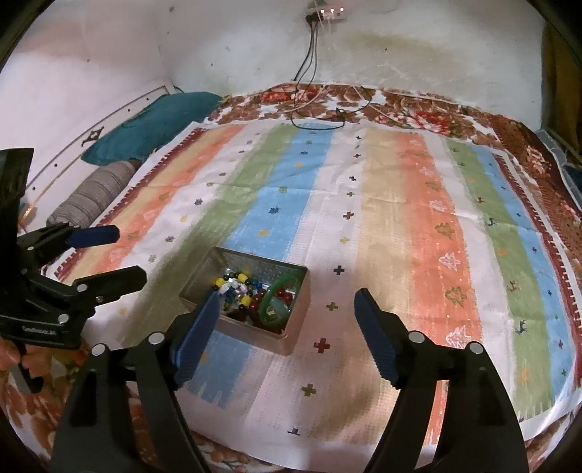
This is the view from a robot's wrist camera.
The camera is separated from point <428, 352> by 6 cm.
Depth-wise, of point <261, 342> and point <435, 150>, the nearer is point <261, 342>.
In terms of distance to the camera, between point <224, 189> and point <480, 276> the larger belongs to point <224, 189>.
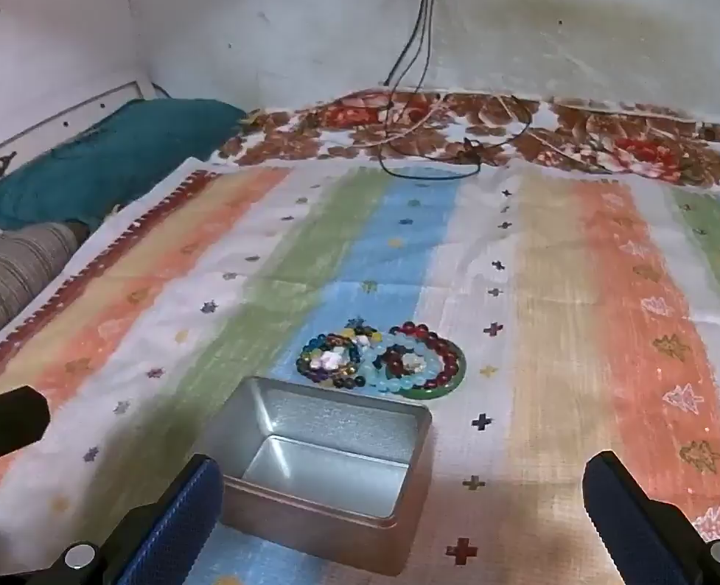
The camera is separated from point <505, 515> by 27 cm.
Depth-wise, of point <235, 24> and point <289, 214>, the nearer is point <289, 214>.
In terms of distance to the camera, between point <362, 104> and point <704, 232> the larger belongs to point <362, 104>.
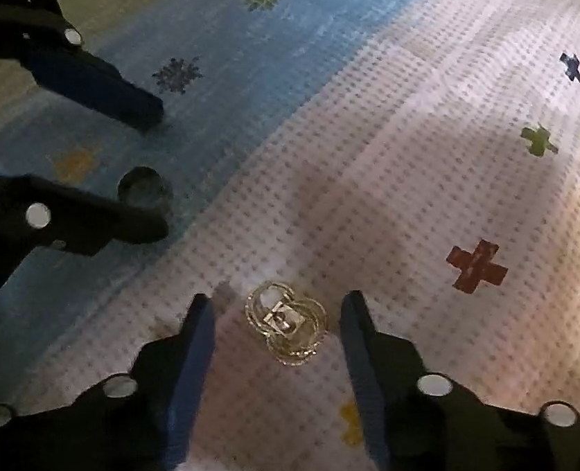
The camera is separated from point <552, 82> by 15 cm.
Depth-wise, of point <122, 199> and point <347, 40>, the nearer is point <122, 199>.
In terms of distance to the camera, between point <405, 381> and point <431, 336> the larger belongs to point <431, 336>.
